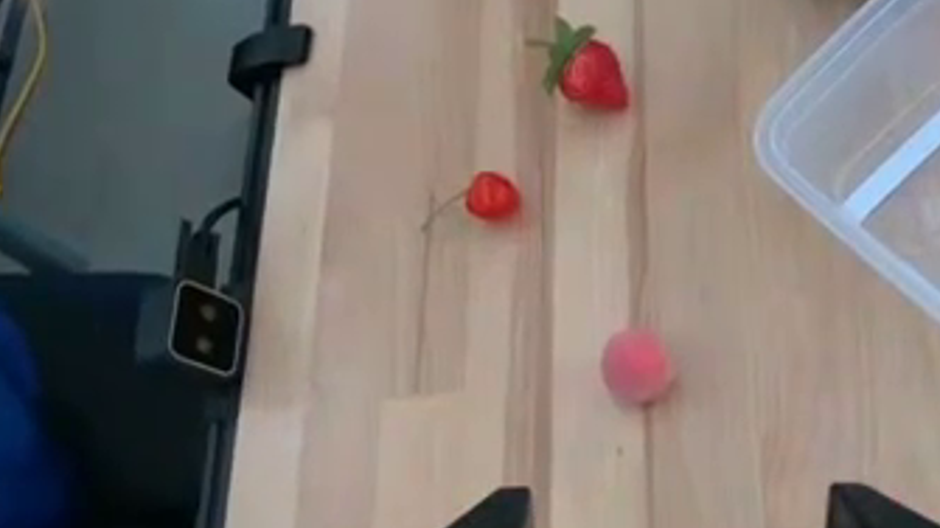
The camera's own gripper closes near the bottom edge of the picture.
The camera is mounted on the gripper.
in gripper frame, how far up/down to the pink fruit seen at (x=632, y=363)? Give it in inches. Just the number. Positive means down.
3
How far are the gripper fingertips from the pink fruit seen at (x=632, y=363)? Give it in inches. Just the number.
11
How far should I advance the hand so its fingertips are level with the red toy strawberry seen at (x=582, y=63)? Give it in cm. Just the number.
36
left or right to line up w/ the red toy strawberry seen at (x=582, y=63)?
left
